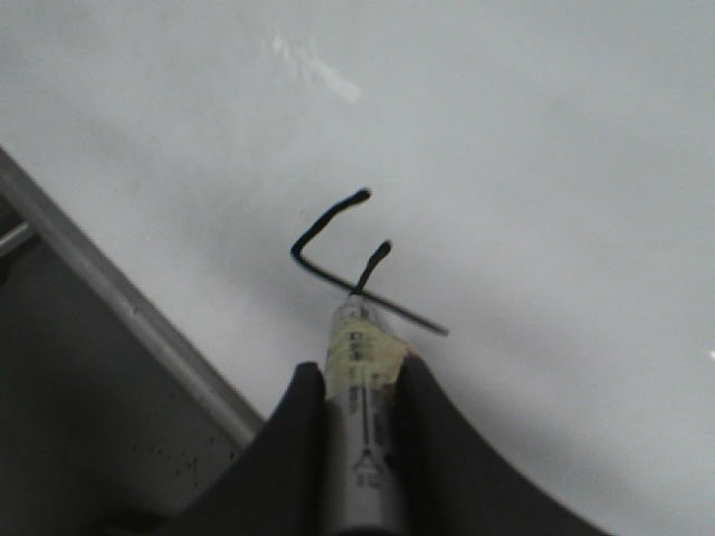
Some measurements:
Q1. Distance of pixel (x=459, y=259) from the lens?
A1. 177 millimetres

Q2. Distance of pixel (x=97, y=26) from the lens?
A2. 232 millimetres

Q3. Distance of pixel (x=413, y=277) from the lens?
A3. 185 millimetres

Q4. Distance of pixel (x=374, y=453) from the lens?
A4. 91 millimetres

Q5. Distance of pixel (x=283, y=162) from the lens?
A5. 201 millimetres

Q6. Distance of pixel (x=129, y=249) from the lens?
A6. 246 millimetres

